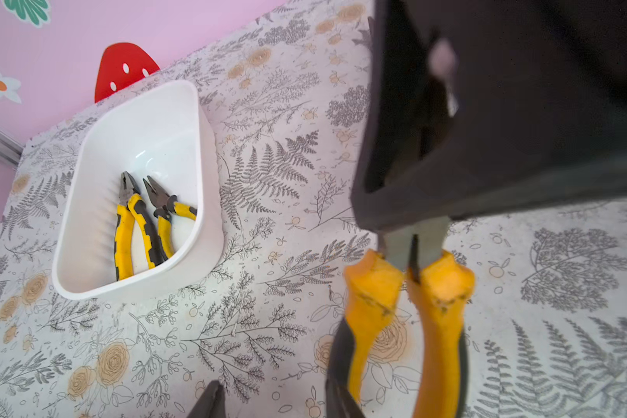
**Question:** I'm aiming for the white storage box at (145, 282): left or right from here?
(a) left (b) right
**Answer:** (a) left

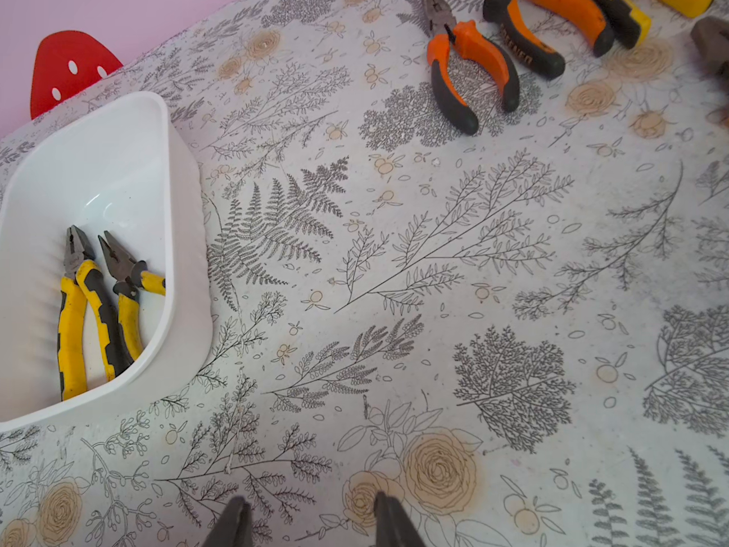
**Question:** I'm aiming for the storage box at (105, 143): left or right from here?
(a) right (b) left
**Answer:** (b) left

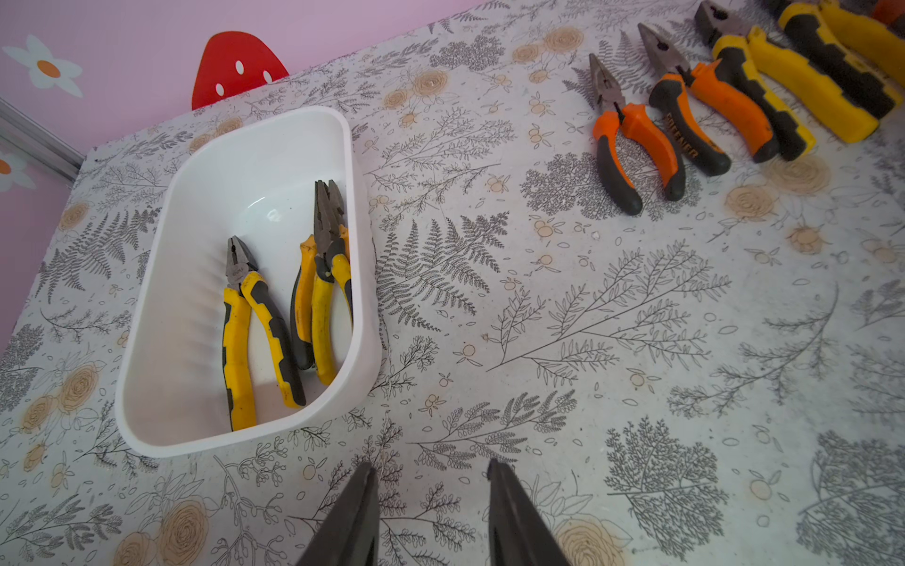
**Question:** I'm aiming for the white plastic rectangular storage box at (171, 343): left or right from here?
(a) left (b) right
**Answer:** (a) left

